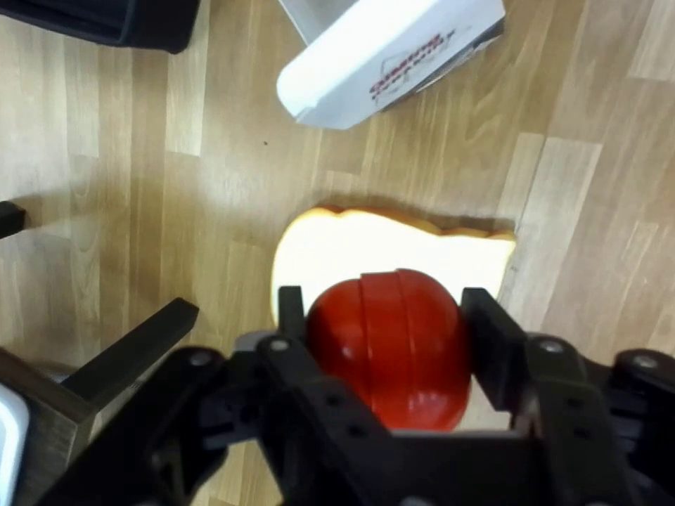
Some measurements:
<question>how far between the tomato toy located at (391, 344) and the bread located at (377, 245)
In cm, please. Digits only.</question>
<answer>15.9</answer>
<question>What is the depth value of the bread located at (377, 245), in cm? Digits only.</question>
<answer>29.7</answer>
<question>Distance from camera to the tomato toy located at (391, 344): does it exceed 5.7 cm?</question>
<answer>Yes.</answer>
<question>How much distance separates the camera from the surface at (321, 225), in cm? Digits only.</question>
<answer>30.0</answer>
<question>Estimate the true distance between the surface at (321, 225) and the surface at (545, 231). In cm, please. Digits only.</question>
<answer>12.3</answer>
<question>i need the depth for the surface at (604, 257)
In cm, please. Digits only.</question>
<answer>29.1</answer>
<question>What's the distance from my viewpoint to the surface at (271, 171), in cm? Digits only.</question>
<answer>32.0</answer>
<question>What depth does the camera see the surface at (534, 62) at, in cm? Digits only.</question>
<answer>27.0</answer>
